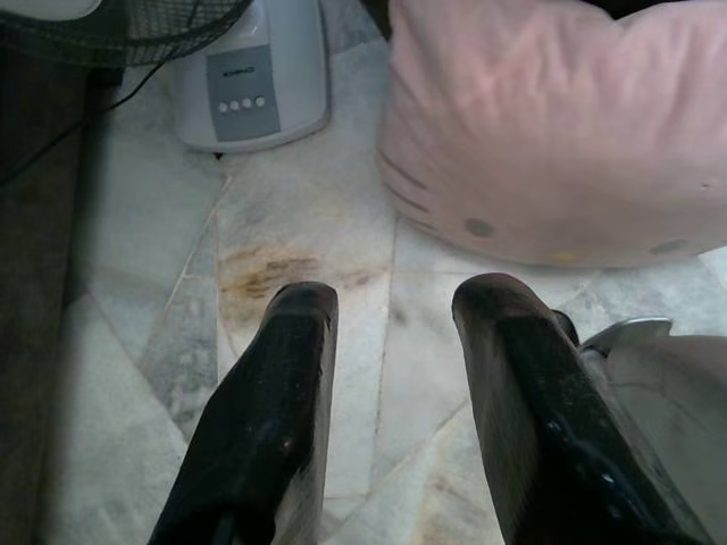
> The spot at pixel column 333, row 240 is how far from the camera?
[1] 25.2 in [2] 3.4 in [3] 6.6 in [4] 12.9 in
1
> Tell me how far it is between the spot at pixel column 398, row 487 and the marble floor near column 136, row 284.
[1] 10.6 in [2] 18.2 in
2
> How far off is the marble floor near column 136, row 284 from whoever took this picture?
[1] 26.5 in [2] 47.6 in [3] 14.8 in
1
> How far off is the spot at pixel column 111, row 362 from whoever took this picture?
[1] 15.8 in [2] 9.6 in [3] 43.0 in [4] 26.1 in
4
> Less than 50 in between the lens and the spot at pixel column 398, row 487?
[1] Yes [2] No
1
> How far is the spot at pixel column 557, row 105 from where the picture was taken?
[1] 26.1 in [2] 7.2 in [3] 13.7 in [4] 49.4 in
3
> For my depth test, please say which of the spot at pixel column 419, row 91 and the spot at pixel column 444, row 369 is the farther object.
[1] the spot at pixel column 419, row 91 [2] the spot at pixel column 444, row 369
2
